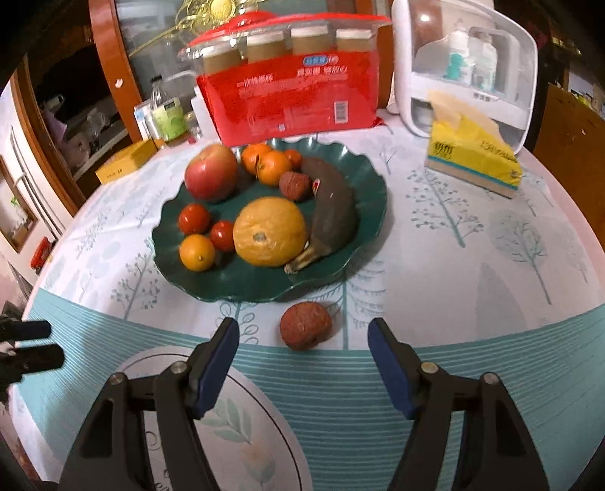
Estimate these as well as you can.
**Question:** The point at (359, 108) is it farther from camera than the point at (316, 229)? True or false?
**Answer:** True

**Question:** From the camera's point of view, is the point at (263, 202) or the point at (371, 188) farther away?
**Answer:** The point at (371, 188)

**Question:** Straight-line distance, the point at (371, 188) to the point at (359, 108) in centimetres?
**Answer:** 20.8cm

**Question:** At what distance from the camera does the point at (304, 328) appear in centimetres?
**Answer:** 12.8cm

